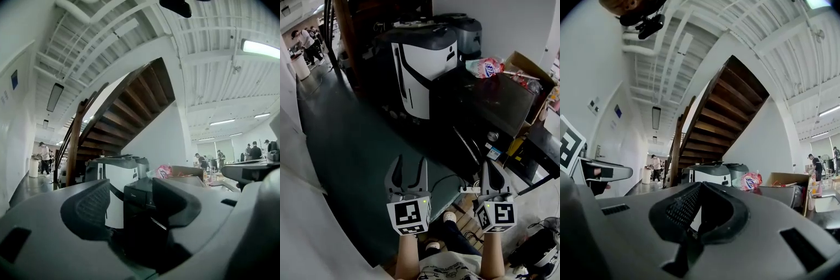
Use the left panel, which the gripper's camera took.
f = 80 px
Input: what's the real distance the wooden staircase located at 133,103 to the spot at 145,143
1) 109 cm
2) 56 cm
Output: 1
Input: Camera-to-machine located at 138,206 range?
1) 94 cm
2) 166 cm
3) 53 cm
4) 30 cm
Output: 3
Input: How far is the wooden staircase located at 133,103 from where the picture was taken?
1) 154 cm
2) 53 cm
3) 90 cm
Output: 1
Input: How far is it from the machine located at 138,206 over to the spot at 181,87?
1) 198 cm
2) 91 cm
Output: 1
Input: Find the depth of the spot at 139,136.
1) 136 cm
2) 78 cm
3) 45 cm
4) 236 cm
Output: 4
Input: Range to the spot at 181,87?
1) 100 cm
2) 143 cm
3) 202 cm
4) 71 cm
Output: 2
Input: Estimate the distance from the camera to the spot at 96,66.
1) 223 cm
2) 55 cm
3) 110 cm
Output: 3
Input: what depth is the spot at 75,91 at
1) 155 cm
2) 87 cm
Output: 1
